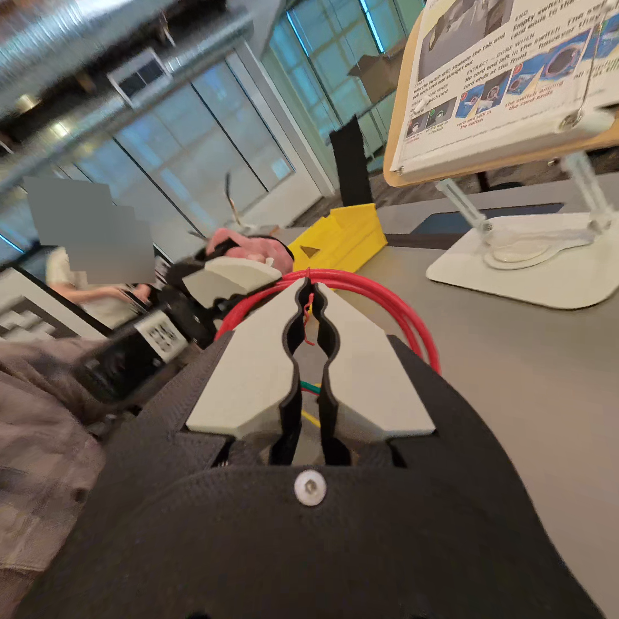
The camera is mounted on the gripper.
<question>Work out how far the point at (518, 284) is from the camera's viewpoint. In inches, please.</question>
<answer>approximately 12.9 inches</answer>
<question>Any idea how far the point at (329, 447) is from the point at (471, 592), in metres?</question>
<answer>approximately 0.296 metres</answer>
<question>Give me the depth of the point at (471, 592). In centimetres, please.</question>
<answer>approximately 3.8 centimetres</answer>
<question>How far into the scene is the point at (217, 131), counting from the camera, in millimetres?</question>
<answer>approximately 4561 millimetres</answer>
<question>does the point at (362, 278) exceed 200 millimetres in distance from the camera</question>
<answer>nope</answer>
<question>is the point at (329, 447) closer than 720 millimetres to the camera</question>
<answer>yep</answer>
